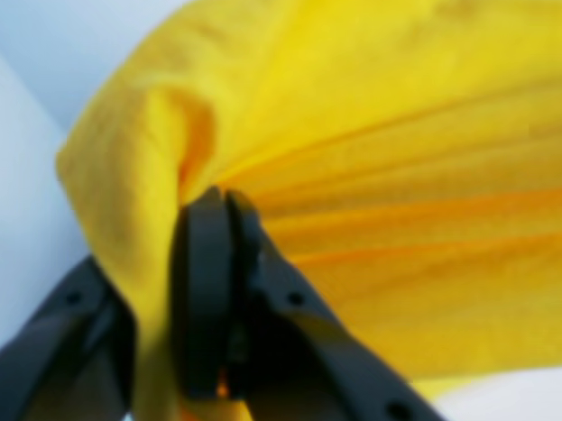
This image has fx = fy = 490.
Which is nearer to us in this shot, the surface at (21, 357) or the surface at (22, 204)?
1: the surface at (22, 204)
2: the surface at (21, 357)
2: the surface at (21, 357)
the camera and the surface at (219, 281) more than 7.4in apart?
1: No
2: Yes
1: No
I want to know how far the surface at (90, 326) is from the camera.
1: 3.0in
2: 6.5in
1: 3.0in
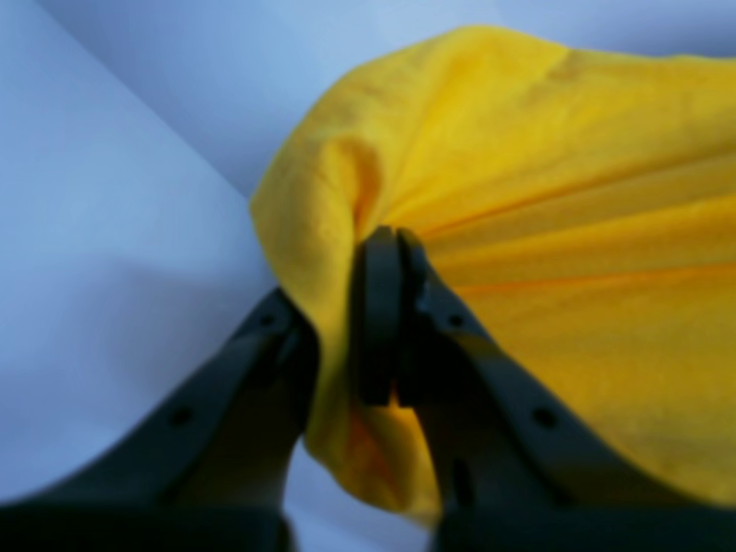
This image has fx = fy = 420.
Which is nearer to us in this shot, the surface at (307, 295) or the surface at (129, 162)?
1: the surface at (129, 162)
2: the surface at (307, 295)
2: the surface at (307, 295)
the camera and the surface at (90, 147) more than 25in apart?
1: Yes
2: No
2: No
I want to know how far the surface at (170, 237) is from the camera.
1: 11.6in
2: 23.2in
3: 5.8in
2: 23.2in
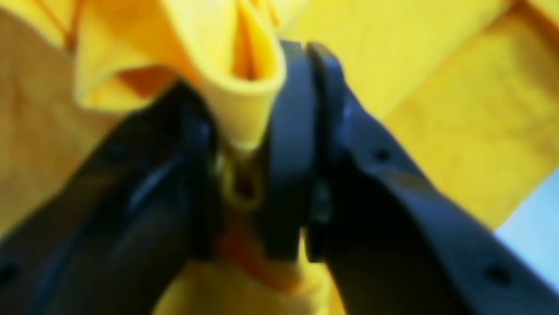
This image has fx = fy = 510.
Which is nearer to us in this shot, the surface at (288, 214) or the surface at (519, 195)?
1: the surface at (288, 214)
2: the surface at (519, 195)
1: the surface at (288, 214)
the camera and the surface at (129, 166) more than 7in apart?
1: Yes
2: No
2: No
I want to know how far the surface at (502, 147) is from the camera.
1: 9.3in
2: 5.8in
3: 2.2in
4: 3.6in
1: 9.3in
